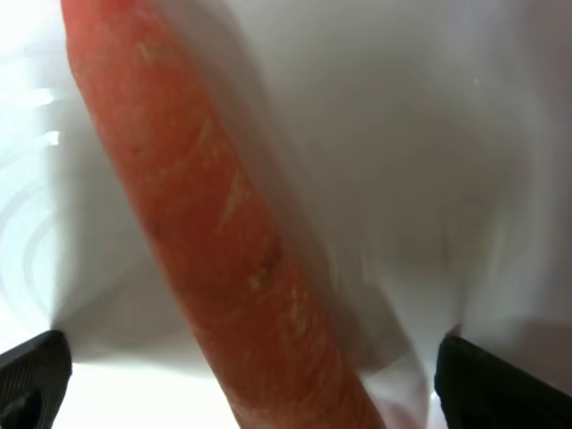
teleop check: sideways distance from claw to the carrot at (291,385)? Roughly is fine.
9 mm to the right
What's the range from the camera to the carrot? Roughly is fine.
81 mm
